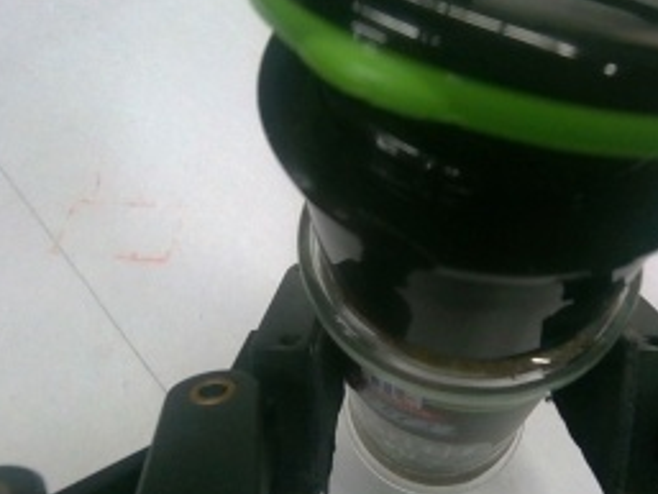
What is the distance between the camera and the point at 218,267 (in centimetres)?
18.8

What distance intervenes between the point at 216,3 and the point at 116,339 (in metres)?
0.169

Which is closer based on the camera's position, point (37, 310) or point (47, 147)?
point (37, 310)

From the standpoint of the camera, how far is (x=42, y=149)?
0.754 ft

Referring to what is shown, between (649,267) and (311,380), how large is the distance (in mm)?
139

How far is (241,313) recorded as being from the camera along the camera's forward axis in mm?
177

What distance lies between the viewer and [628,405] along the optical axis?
6.6cm

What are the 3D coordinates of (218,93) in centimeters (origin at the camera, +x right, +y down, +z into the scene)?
(-4.4, -6.2, 23.5)

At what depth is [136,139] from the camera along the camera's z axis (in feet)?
0.743

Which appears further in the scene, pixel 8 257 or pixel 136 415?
pixel 8 257

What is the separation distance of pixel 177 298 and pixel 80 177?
2.75 inches

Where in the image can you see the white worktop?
[8, 382]

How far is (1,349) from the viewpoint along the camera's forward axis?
183mm

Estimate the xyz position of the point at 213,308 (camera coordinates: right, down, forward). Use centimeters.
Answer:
(-3.5, 1.9, 17.9)

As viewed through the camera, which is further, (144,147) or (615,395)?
(144,147)

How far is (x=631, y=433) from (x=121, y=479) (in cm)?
6.1

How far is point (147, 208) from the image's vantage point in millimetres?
206

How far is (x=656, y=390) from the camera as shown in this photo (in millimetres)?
66
